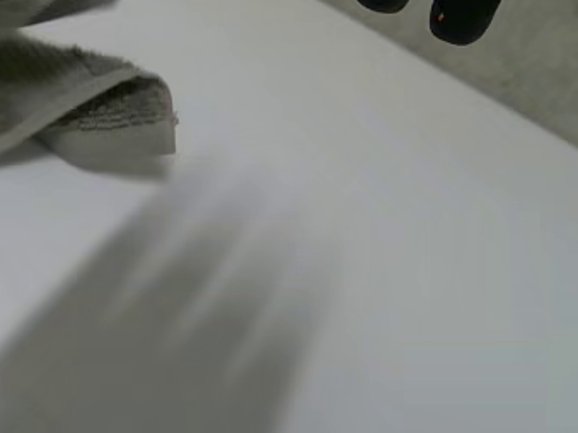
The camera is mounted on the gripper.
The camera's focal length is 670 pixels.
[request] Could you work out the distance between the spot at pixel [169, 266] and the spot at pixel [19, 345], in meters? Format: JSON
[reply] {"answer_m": 0.079}
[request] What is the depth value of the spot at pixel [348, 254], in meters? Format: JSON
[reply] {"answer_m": 0.352}
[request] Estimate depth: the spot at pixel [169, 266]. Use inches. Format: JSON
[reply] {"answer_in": 11.1}
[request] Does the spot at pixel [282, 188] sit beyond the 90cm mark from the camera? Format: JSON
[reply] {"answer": false}
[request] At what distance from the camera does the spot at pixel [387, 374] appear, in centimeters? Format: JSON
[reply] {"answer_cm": 30.0}
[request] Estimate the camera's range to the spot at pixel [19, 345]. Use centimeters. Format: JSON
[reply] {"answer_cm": 21.9}
